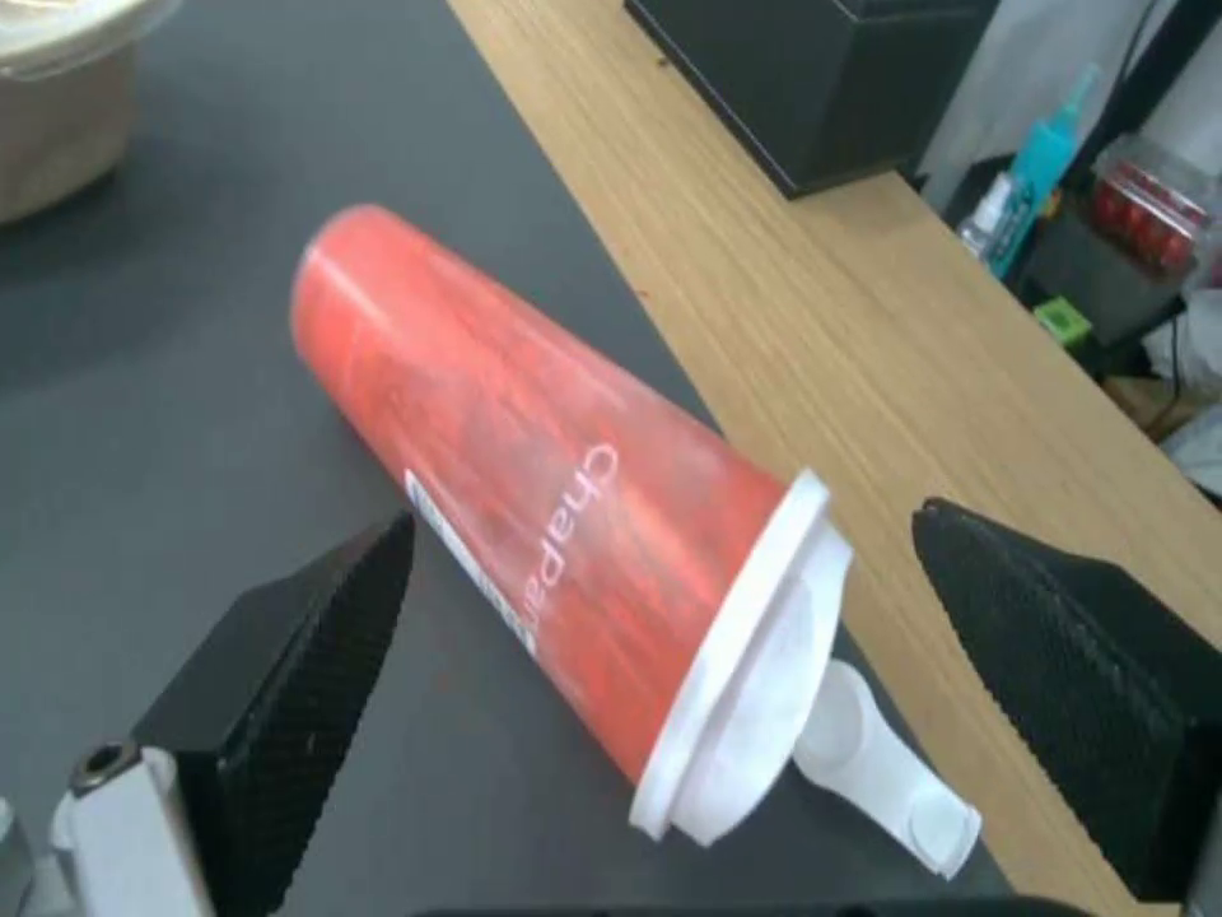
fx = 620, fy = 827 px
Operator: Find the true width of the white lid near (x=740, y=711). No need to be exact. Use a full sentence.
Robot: The white lid near (x=740, y=711) measures 29mm across.
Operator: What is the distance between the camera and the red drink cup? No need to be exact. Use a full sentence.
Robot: The red drink cup is at a depth of 154mm.
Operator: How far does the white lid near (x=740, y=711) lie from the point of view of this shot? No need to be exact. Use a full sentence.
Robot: The depth at the white lid near (x=740, y=711) is 150mm.
